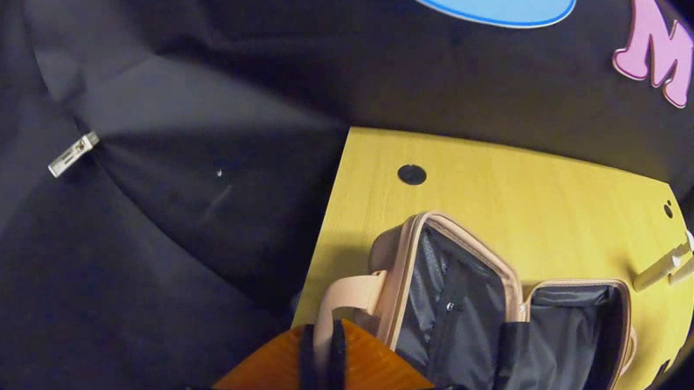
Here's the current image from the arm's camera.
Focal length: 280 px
the open suitcase at (509,324)-the spot at pixel (340,137) closer to camera: the open suitcase at (509,324)
the spot at pixel (166,142) depth: 0.395 meters
depth at the spot at pixel (216,151): 0.482 meters
depth order the spot at pixel (232,387) vs the spot at pixel (137,201) - farther: the spot at pixel (137,201)
the spot at pixel (393,83) depth estimate: 0.442 meters
